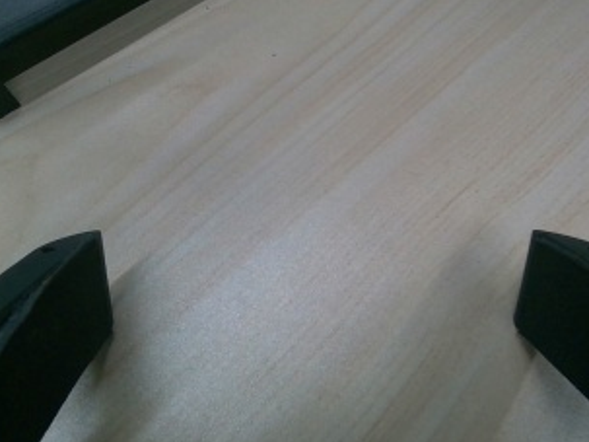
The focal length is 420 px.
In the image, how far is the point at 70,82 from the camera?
0.152 metres

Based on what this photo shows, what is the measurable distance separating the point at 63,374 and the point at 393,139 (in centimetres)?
12.0

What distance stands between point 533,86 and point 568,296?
0.357 ft

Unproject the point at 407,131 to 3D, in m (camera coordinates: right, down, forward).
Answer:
(0.039, -0.031, 0.150)

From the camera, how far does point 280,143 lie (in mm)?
144

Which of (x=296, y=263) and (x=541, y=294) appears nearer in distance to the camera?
(x=541, y=294)

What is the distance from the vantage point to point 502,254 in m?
0.130

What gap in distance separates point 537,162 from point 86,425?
0.501ft

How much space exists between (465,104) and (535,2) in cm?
6.9

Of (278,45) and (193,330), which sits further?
(278,45)

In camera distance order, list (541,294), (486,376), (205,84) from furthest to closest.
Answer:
(205,84) > (486,376) > (541,294)

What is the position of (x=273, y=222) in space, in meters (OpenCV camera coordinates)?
(-0.007, 0.001, 0.131)

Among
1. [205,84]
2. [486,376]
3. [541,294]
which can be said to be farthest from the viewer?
[205,84]

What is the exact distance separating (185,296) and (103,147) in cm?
6.1

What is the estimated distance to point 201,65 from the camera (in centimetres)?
15.8

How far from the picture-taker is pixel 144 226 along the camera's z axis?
127 millimetres

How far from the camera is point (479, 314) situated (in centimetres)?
12.2

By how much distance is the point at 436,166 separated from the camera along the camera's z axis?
0.144 m

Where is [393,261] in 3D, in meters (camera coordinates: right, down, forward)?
(0.029, 0.012, 0.127)

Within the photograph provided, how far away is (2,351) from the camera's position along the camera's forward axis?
5.9 centimetres

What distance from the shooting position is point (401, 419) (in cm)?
10.8

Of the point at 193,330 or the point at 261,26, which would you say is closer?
the point at 193,330

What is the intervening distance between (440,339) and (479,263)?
1.06 inches
